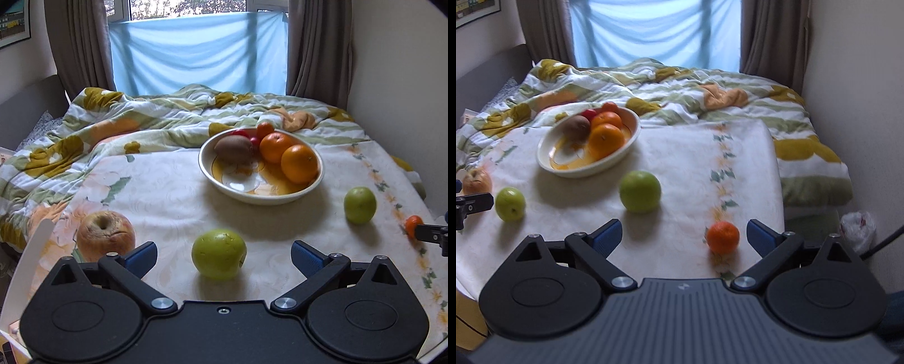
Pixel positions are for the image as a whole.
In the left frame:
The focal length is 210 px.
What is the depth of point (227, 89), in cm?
141.0
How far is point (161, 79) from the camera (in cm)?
133.8
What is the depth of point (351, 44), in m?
0.894
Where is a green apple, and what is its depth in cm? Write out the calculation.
Location: (219, 254)
Edge pixels: (191, 252), (245, 256)
Span in the image = √((245 − 191)² + (256 − 252)²) = 54 px
Actual span ≈ 5.2 cm
Depth = focal length × actual span / span in the image = 210 × 5.2 / 54 = 20.2 cm
